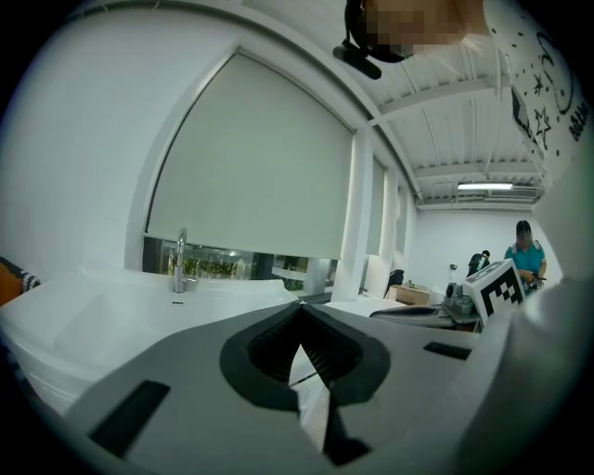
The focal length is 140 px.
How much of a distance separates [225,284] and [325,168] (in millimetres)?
1178

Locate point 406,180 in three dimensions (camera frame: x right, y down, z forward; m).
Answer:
(2.292, -1.162, 2.406)

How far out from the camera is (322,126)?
44.91 inches

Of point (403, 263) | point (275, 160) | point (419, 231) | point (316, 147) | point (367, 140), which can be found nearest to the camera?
point (275, 160)

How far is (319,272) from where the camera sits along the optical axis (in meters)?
1.62

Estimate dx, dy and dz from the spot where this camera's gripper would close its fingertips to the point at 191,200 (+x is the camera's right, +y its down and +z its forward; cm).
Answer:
(-56.5, -23.5, 51.0)

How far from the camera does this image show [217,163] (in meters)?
0.68

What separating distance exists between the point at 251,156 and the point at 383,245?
6.899 feet

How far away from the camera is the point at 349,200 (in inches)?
55.37

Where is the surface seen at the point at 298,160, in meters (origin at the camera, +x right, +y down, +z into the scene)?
(0.002, -0.582, 1.003)

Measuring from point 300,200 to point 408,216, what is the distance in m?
2.75

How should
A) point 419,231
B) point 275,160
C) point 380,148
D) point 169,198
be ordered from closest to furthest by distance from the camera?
point 169,198 → point 275,160 → point 380,148 → point 419,231

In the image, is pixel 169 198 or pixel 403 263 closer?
pixel 169 198

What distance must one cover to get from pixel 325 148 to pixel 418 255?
3650 mm

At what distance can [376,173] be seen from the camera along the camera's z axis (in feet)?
6.12

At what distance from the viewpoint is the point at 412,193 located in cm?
279.6

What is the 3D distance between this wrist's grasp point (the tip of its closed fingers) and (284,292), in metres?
0.65

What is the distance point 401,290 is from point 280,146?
2.12m

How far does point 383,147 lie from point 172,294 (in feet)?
8.47

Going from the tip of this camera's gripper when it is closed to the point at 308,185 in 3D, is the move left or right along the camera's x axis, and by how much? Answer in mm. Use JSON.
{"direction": "right", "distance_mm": 75}

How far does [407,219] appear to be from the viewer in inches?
96.27

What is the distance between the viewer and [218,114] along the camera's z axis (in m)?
0.63

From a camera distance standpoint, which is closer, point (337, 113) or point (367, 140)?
point (337, 113)

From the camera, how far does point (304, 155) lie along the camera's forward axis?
1.04 meters

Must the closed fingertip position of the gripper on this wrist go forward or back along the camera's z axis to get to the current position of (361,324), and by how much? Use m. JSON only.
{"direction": "back", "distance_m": 0.044}

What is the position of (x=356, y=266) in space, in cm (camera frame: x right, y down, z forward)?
(57.7, 30.9, 130.2)

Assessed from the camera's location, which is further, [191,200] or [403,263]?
[403,263]
